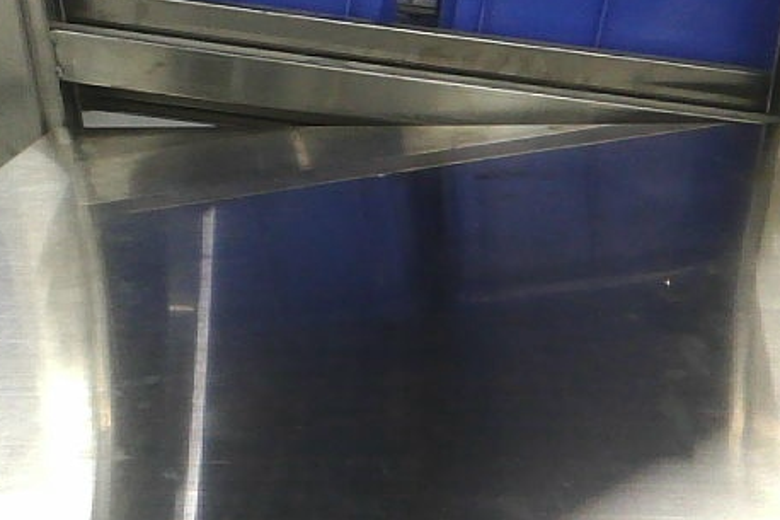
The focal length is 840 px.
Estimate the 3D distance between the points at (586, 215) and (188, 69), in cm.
37.3
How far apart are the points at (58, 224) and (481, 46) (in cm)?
37.7
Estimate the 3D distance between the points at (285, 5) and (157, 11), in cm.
10.5
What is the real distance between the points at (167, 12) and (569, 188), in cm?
38.0
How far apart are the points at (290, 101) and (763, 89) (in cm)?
38.6
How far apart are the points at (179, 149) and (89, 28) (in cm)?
12.6
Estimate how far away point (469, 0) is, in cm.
70.6
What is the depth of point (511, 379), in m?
0.336
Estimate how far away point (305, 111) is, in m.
0.663
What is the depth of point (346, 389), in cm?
33.1
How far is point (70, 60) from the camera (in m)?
0.654
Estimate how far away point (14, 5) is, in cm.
62.9
